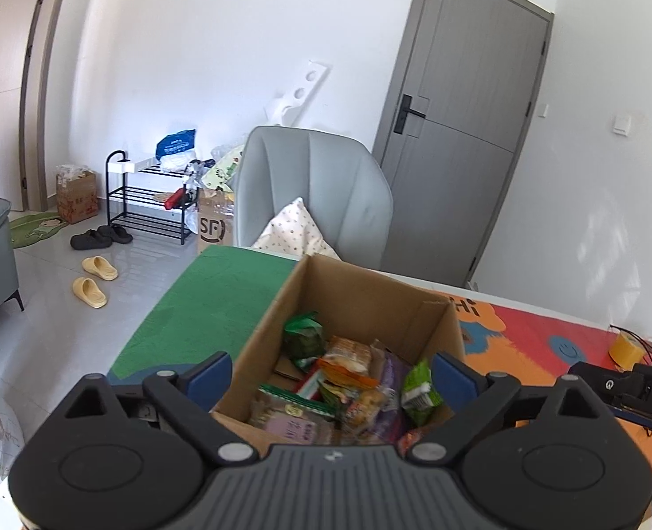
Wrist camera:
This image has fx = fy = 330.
| the point at (416, 319) depth | 322 mm |
| greater camera distance (the point at (500, 273), the point at (170, 354)) | The point at (500, 273) |
| the point at (264, 69) distance to camera | 1596 mm |
| distance camera to the point at (337, 181) | 918 mm |
| the point at (308, 39) distance from viewpoint | 1503 mm |
| the point at (308, 39) / the point at (416, 319) distance | 1759 mm |
| Distance (the point at (500, 273), the point at (264, 69)) | 1767 mm |
| viewer distance to the point at (607, 356) | 460 mm |
